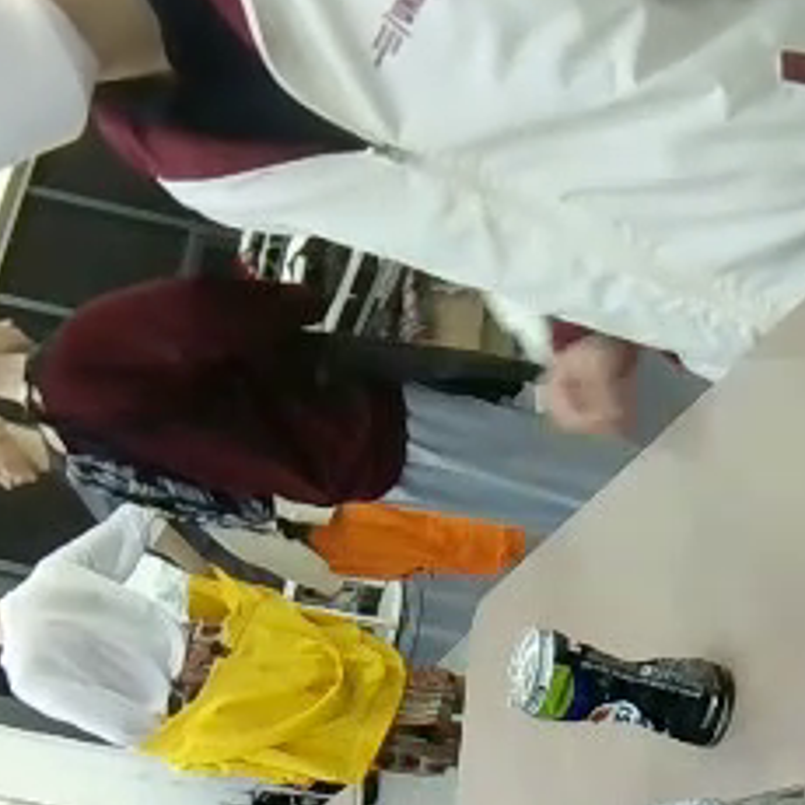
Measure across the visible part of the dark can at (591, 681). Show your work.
True size ≈ 13.7 cm
Edges: (514, 669), (731, 705)
Size in the image = sqrt((731 - 514)^2 + (705 - 669)^2) = 220 px
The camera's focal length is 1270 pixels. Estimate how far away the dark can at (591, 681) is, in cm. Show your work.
Depth = focal length * true size / size in the image = 1270 * 13.7 / 220 = 79.1 cm
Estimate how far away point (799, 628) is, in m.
0.726
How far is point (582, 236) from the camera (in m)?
0.800
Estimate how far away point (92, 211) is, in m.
5.343
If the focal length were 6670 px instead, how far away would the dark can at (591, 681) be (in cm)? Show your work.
Depth = focal length * true size / size in the image = 6670 * 13.7 / 220 = 415.4 cm
